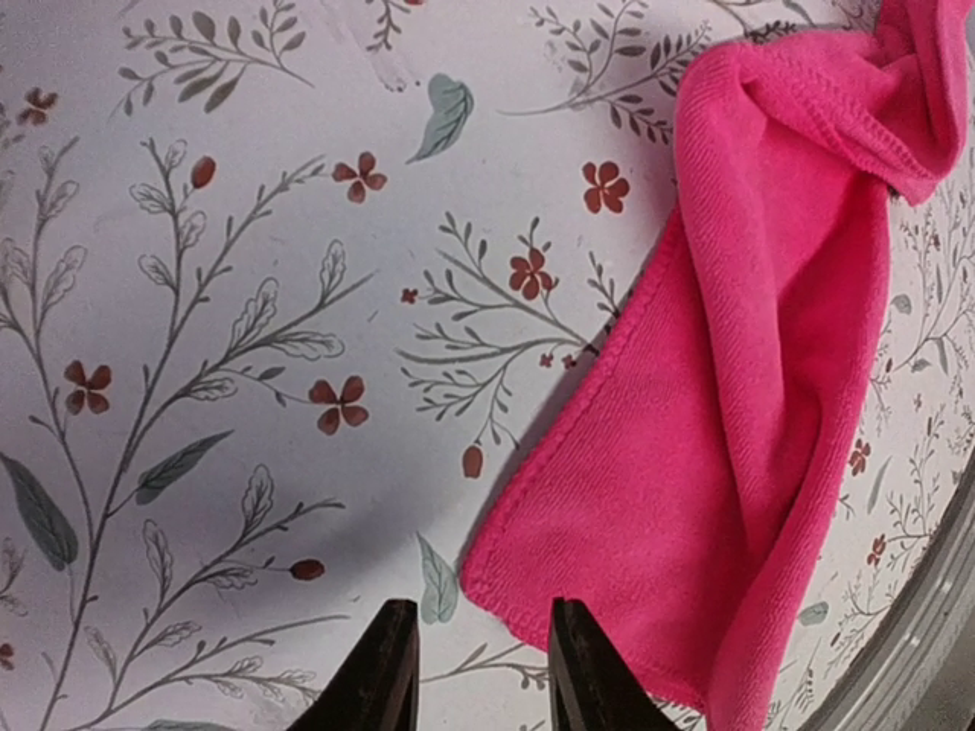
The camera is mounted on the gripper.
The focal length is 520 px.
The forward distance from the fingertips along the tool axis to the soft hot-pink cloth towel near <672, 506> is 4.9 cm.
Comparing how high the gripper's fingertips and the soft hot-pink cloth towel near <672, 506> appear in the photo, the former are lower.
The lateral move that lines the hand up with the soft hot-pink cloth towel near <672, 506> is 5.6 cm to the right.
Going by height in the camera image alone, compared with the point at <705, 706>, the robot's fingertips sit higher.
